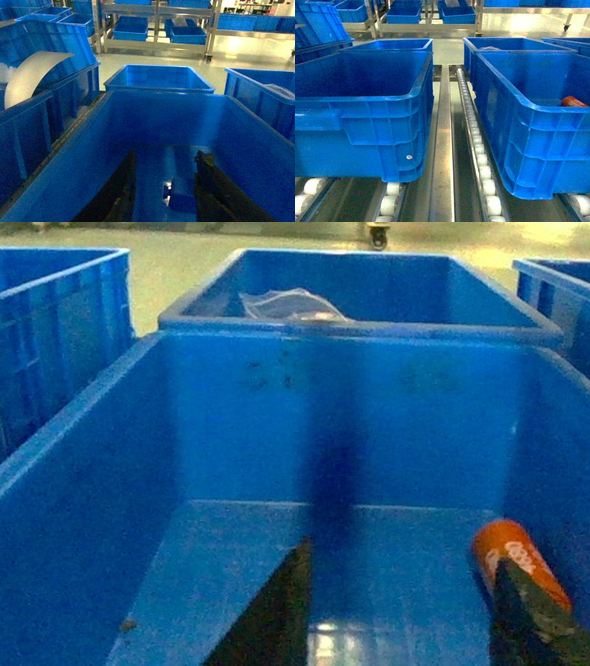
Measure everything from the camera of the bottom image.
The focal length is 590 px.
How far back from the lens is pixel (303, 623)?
I'd say 92 millimetres.
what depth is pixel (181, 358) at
Estimated at 479 millimetres.
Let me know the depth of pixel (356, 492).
It's 523 millimetres away.
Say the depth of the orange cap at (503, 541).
413 millimetres.
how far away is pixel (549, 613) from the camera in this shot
Approximately 78 millimetres.
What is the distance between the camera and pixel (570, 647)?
72 millimetres from the camera.
